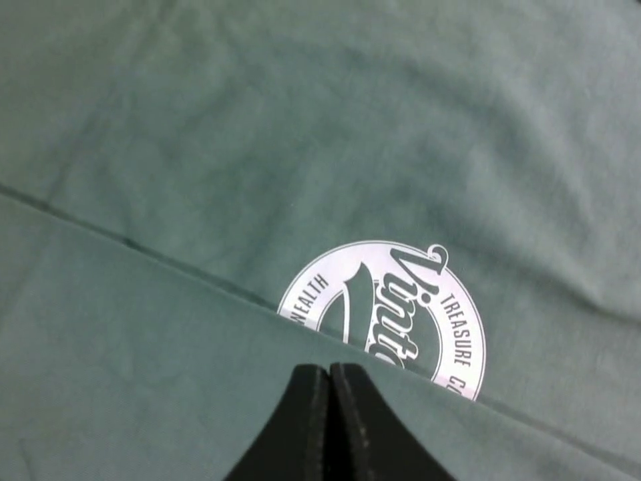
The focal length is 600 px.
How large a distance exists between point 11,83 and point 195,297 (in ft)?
0.43

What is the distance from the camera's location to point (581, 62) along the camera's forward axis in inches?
10.95

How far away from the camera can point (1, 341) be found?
0.783ft

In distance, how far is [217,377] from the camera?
0.776ft

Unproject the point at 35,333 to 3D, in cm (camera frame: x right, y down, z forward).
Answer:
(-11.3, 3.7, 24.0)

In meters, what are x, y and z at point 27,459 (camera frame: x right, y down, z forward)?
(-0.111, 0.083, 0.228)

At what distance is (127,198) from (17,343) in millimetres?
72

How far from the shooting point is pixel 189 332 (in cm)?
24.1

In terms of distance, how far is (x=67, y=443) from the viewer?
22.9 centimetres

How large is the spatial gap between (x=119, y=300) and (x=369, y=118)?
132 mm

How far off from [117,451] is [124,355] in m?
0.04

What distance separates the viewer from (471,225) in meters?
0.26

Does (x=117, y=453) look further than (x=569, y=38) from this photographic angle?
No

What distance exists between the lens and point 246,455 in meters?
0.08

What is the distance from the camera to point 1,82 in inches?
10.68

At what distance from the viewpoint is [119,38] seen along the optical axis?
10.95 inches

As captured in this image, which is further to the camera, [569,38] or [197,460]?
[569,38]

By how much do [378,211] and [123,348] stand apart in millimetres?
118

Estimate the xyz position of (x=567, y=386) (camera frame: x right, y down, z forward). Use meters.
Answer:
(0.096, 0.057, 0.238)

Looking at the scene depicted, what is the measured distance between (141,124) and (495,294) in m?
0.17
